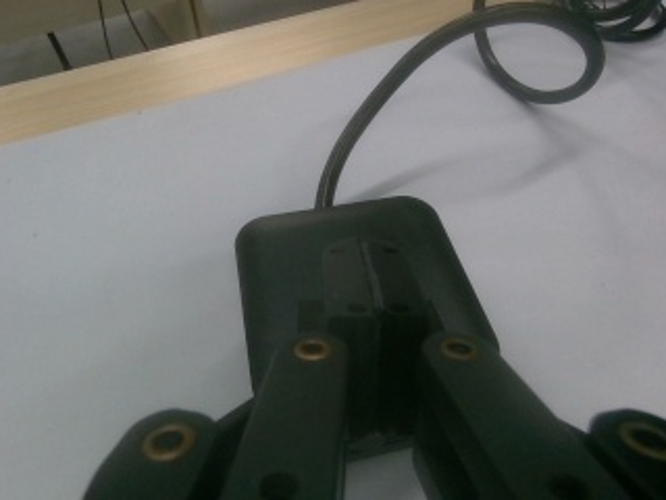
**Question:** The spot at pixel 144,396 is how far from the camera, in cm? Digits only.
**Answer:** 15.7

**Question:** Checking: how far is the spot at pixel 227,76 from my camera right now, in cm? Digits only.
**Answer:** 31.0

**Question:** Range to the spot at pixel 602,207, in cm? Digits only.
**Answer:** 21.6

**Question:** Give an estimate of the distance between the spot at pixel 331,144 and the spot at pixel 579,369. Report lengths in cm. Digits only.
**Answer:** 15.0

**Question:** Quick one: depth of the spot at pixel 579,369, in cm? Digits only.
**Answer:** 16.7

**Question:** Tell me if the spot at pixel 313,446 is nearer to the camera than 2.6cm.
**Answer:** no

